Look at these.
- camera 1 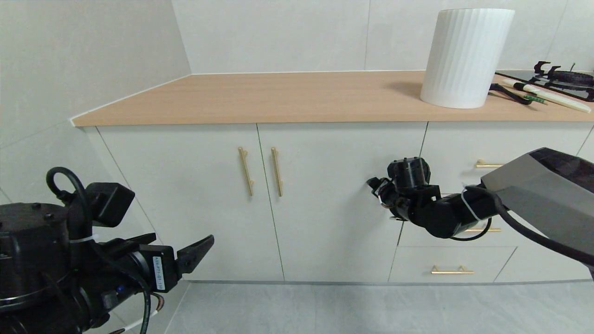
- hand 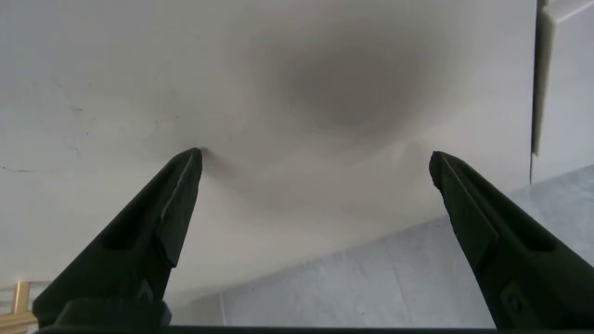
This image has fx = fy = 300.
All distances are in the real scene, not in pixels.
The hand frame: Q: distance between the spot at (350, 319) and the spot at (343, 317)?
1.7 centimetres.
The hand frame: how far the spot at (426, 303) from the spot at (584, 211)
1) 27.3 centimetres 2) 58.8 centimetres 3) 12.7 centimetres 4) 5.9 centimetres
1)
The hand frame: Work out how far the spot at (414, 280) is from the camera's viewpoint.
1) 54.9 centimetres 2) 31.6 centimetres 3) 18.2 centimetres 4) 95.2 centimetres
1)
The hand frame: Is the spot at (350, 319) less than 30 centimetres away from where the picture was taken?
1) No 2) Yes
1)
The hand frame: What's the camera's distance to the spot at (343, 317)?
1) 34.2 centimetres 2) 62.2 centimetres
2)
